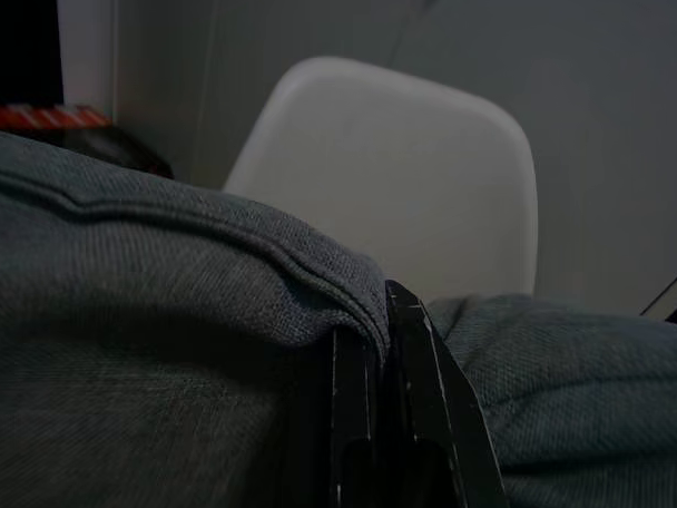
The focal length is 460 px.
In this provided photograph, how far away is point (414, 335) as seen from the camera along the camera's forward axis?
3.12 inches

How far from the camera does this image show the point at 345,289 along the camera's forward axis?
0.079 meters

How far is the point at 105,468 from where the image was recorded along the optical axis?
9.5 centimetres

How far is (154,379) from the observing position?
0.301ft

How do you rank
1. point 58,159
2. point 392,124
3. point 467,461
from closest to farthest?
point 467,461 → point 58,159 → point 392,124

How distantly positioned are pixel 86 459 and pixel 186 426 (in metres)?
0.023

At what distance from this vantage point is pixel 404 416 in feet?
0.221

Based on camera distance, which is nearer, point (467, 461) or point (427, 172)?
point (467, 461)

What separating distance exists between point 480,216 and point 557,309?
0.349 metres

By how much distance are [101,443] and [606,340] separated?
104 mm

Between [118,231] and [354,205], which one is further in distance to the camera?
[354,205]

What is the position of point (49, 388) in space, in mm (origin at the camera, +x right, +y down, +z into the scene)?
(-58, 27, 92)

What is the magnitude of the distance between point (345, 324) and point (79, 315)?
4.8 centimetres

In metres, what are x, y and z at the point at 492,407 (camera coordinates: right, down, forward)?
(0.029, 0.029, 0.086)

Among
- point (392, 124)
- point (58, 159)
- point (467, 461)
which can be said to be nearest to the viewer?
point (467, 461)

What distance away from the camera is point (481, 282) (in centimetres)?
45.1

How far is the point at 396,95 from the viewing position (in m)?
0.412

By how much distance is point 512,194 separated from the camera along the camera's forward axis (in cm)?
43.5

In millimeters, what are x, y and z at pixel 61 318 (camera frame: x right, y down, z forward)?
(-51, 12, 83)

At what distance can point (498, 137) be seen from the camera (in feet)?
1.416

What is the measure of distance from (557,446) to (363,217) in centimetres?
35.2

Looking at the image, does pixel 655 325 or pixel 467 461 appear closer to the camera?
pixel 467 461

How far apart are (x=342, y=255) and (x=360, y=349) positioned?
0.018 m
